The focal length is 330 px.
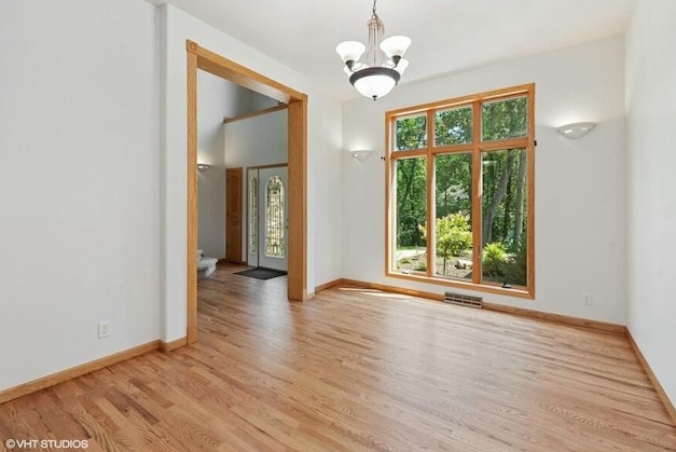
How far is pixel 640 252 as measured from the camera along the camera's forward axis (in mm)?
2749

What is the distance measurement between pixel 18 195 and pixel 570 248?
488cm

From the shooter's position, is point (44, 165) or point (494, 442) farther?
point (44, 165)

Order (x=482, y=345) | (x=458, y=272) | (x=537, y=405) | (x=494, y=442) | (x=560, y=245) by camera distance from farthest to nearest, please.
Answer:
1. (x=458, y=272)
2. (x=560, y=245)
3. (x=482, y=345)
4. (x=537, y=405)
5. (x=494, y=442)

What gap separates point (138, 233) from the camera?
2.80 m

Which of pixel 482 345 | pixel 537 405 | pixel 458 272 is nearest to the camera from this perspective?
pixel 537 405

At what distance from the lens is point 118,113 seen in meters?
2.65

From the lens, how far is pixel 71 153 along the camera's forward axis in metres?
2.40

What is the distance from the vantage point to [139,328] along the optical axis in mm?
2822

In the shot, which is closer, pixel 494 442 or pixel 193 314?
pixel 494 442

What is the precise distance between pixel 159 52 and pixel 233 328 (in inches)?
106

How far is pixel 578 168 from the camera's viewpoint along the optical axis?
3537 millimetres

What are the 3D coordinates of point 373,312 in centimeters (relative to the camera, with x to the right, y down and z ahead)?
(44, 106, 403)

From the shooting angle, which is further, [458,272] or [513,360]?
[458,272]

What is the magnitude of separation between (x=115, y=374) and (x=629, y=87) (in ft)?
16.8

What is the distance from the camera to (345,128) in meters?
5.35

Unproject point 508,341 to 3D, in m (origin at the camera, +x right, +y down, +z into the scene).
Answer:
(1.64, 1.11, 3.15)

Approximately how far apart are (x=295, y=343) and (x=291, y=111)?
303 centimetres

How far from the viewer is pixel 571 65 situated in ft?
11.7

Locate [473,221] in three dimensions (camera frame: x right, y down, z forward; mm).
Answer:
(1774, -55, 4285)

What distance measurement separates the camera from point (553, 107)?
12.0ft

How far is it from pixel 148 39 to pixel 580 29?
13.2 ft

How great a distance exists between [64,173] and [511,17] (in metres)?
3.92
